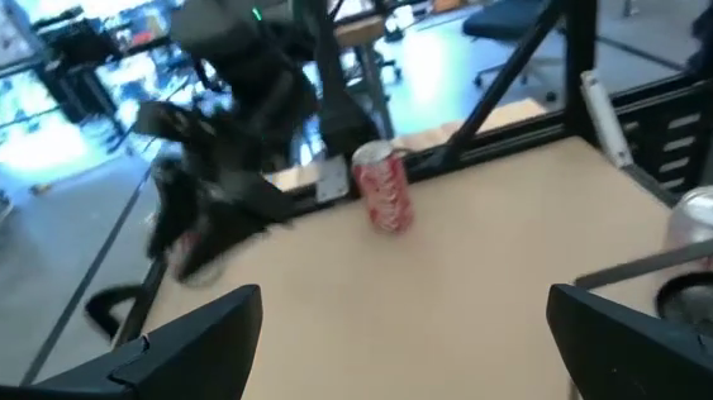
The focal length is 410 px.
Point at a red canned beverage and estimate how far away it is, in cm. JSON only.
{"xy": [379, 171], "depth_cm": 55.5}
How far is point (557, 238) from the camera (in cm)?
52.7
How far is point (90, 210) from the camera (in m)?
3.396
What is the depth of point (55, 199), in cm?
385.3
